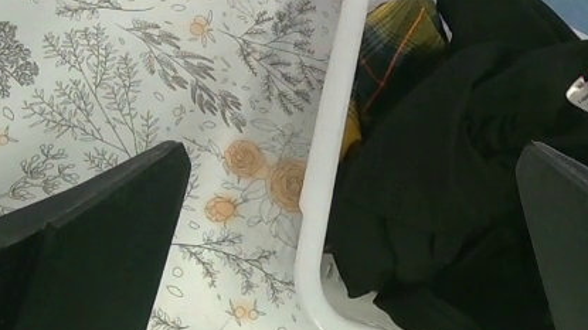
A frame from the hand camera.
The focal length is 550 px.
<question>Someone directly in front of the camera, looking back at it, wants to face the black garment located at 428,232. Should they turn right or left?</question>
<answer>Left.</answer>
<question>Ignoring the half of the frame that the part of the black garment located at 428,232 is missing from, which half remains to look at, left or right?</question>
<answer>Right.</answer>
